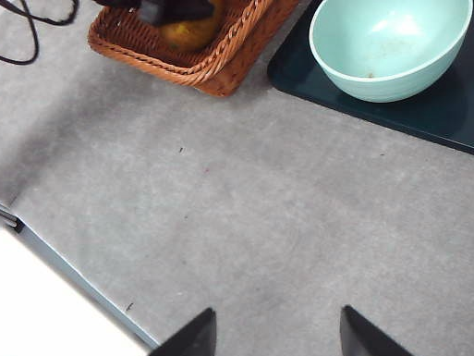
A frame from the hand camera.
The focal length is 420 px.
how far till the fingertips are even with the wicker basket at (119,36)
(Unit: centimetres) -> approximately 40.2 cm
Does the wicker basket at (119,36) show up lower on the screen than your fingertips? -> no
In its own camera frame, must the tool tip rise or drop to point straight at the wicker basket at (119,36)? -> up
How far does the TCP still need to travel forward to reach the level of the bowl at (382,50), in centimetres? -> approximately 29.9 cm
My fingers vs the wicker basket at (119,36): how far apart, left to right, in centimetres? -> 17.3 cm left
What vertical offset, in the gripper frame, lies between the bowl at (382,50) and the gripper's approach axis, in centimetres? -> 7.9 cm up
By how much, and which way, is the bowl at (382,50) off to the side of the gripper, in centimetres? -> 9.5 cm right
